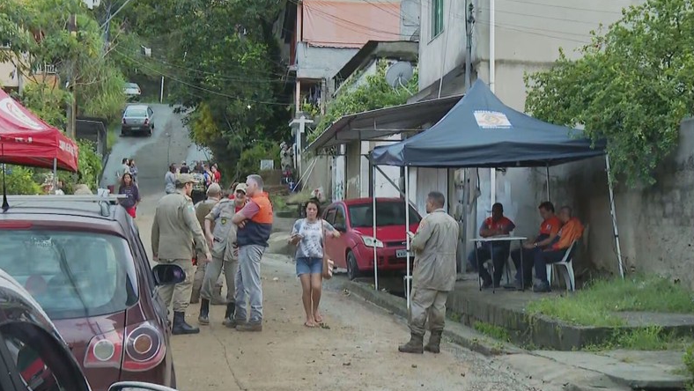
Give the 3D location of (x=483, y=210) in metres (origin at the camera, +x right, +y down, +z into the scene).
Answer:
(2.70, 0.31, 17.73)

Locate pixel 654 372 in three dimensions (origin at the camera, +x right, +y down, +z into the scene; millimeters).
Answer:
(2917, 1674, 8511)

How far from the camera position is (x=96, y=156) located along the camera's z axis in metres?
30.9

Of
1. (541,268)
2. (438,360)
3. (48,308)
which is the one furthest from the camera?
(541,268)

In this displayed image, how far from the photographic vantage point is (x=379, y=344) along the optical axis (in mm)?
10938

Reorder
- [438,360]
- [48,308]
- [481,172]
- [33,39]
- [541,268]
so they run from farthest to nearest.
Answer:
[33,39] > [481,172] > [541,268] > [438,360] > [48,308]

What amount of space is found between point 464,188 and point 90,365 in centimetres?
1397

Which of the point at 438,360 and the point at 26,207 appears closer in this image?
the point at 26,207

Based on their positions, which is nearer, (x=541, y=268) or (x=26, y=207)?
(x=26, y=207)

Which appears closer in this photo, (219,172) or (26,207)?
(26,207)

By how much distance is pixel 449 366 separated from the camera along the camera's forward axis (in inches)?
379

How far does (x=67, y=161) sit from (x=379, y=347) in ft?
22.0

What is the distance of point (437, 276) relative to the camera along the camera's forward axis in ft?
32.8

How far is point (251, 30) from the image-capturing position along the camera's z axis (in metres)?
40.6

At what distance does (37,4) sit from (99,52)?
94.7 inches

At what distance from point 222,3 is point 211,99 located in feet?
13.5

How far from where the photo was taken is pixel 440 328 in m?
10.2

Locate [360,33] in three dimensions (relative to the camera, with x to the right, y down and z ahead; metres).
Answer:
(0.57, -6.80, 37.60)

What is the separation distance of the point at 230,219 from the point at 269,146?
29.4 m

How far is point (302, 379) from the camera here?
28.9 ft

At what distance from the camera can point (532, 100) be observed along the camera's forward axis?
15.6m

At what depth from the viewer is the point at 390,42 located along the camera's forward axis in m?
28.3

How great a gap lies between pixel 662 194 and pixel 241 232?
19.6ft
